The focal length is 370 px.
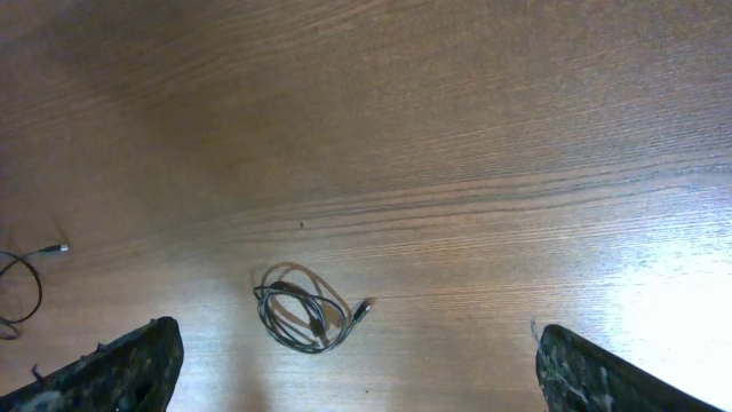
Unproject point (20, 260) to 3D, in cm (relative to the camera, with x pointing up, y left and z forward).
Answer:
(-7.8, 48.3, 51.8)

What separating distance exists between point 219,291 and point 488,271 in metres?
0.295

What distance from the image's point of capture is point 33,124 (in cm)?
42.8

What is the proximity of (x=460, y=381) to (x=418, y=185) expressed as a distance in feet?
0.670

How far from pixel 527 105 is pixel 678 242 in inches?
5.90

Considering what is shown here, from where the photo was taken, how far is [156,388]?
8.4 cm

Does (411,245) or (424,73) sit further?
(411,245)

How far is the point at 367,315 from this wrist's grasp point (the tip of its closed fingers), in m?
0.289

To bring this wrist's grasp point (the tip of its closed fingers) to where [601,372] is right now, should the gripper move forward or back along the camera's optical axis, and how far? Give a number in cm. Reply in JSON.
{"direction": "back", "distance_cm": 2.4}

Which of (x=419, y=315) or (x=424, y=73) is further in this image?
(x=419, y=315)

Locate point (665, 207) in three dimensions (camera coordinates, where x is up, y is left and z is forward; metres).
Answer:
(-0.002, -0.219, 0.266)

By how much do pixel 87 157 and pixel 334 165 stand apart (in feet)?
0.989

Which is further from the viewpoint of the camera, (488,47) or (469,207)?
(469,207)

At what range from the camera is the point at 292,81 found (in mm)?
320

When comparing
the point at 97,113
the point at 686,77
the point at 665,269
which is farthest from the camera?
the point at 97,113

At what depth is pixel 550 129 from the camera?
272 mm

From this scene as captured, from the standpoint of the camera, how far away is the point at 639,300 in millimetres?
292

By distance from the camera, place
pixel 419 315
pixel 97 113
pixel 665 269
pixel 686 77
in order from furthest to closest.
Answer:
pixel 97 113 → pixel 419 315 → pixel 665 269 → pixel 686 77

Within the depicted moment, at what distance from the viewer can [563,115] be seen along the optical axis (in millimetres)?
267

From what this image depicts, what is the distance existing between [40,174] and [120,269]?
0.492 ft

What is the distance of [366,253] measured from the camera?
1.153 ft

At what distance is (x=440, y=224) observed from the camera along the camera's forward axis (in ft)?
1.051

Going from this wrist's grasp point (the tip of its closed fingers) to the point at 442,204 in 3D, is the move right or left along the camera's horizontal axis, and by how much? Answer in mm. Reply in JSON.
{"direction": "right", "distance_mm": 67}

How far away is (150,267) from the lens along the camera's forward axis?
445 millimetres

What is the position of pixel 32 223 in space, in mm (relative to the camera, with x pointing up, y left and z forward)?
(-25, 436, 486)

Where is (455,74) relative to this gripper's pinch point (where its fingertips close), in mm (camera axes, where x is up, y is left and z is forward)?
(133, -70, 185)

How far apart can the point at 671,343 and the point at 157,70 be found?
512mm
